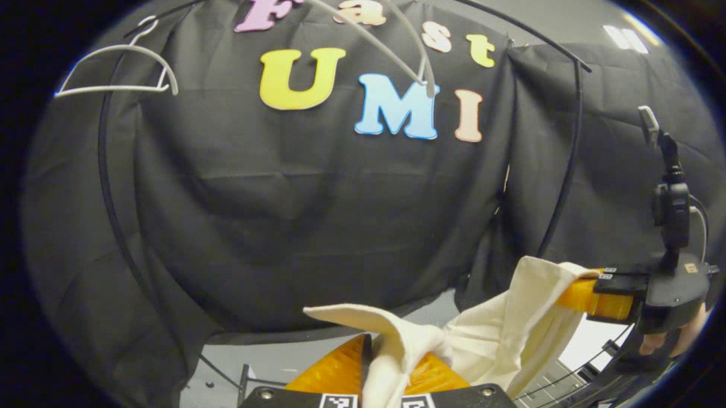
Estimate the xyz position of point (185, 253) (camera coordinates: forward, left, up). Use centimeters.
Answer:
(73.0, 70.1, -20.6)

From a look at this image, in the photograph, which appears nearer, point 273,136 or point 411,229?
point 273,136

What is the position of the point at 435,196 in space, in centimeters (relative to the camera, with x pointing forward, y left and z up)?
(97.9, -30.6, 3.8)

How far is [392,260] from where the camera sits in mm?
1024

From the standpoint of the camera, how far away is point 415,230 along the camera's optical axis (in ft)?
3.289

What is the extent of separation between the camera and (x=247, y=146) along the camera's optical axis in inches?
28.41

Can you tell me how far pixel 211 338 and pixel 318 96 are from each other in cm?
137.8

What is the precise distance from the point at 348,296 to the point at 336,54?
115.9 cm

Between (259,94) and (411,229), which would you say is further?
(411,229)

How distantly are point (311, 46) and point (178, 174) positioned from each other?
0.714 meters

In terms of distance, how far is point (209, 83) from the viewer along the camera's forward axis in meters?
0.635

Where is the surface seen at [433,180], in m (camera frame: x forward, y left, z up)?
(0.950, -0.288, 0.114)

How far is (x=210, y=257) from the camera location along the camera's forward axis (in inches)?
30.36

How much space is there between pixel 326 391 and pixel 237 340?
1.247 m

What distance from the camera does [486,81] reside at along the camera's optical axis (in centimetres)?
80.3

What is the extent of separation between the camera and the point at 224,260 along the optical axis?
0.794 m

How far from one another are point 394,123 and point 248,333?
1.298 metres

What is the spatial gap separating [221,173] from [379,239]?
676mm

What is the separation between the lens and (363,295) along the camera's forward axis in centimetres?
105.5

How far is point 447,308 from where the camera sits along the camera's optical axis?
1276mm
